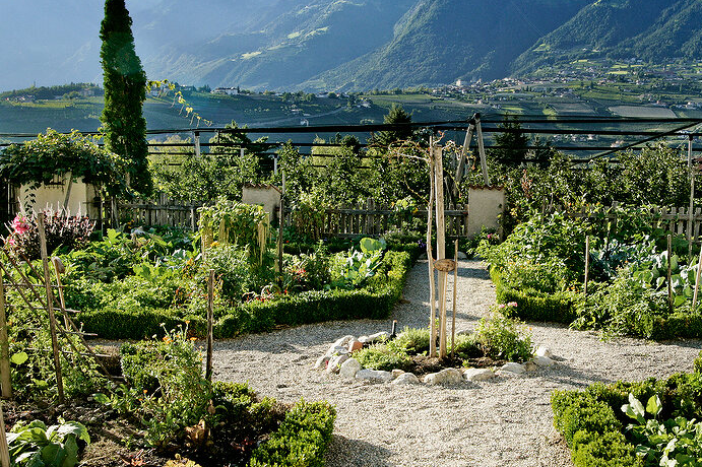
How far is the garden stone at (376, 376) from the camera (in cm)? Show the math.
Opposite edges: (355, 374), (393, 378)
Actual size: about 31.6 cm
Apparent size = sqrt((393 - 355)^2 + (378 - 374)^2) = 38 px
Focal length: about 610 px
Depth = focal length * actual size / apparent size = 610 * 31.6 / 38 = 507.3 cm
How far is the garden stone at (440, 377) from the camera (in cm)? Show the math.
Opposite edges: (423, 377), (463, 377)
Actual size: about 33.8 cm
Apparent size = 463 - 423 = 40 px
Depth = focal length * actual size / apparent size = 610 * 33.8 / 40 = 515.5 cm
